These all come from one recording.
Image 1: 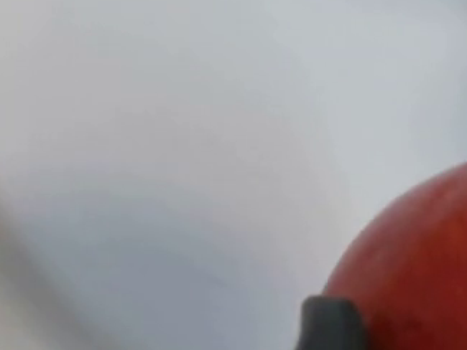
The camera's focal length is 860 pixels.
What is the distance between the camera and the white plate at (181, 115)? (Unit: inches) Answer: 9
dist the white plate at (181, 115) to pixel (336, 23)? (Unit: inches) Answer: 2
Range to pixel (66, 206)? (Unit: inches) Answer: 9
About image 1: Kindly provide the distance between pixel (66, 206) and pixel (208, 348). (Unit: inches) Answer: 2
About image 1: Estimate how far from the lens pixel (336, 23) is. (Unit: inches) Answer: 9
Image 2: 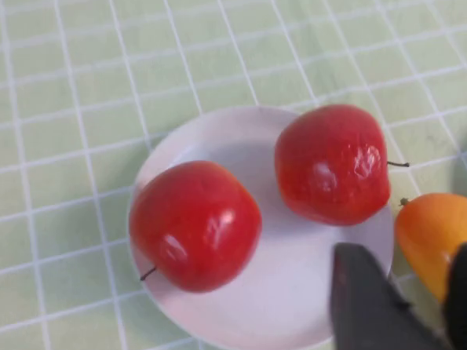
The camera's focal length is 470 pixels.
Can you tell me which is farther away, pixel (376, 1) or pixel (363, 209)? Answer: pixel (376, 1)
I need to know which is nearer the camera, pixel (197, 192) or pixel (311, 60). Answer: pixel (197, 192)
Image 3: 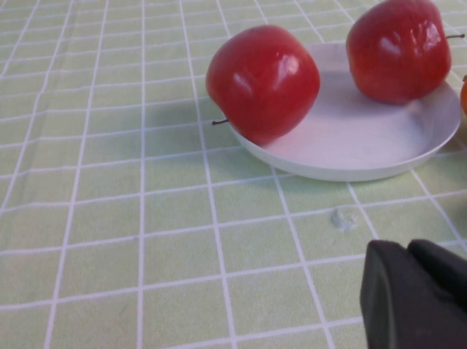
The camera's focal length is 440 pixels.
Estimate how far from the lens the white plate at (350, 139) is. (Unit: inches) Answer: 14
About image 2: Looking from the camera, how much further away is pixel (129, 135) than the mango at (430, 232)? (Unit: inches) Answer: 3
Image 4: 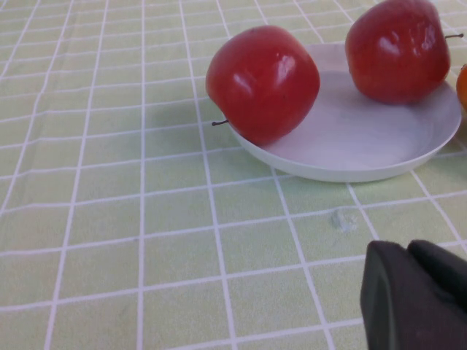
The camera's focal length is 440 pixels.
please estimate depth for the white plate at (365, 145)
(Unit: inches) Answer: 13
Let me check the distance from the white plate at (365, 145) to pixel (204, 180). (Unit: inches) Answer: 5
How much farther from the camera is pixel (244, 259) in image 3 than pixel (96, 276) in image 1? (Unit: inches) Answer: 2
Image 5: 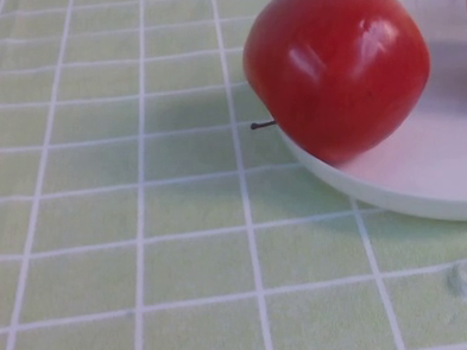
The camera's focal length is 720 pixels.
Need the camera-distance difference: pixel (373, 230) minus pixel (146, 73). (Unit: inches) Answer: -5
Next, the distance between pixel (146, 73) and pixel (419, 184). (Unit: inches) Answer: 7
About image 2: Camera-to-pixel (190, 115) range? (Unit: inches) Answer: 16
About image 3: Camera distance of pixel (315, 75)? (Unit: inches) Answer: 12
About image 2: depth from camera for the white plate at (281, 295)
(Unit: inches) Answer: 13
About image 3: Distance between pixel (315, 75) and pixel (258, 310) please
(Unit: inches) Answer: 7
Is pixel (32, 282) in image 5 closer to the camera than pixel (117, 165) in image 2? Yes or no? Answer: Yes
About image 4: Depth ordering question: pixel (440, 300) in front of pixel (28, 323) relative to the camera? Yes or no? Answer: Yes
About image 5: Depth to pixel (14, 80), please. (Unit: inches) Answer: 17
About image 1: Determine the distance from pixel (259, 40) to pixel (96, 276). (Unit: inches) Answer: 3
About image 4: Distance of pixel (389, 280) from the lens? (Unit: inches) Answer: 4
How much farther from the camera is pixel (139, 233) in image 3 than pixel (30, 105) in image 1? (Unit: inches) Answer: 3
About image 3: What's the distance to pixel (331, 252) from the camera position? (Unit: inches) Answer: 11
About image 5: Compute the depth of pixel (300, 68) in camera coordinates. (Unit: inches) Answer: 12
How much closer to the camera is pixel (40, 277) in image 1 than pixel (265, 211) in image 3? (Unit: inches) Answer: 3
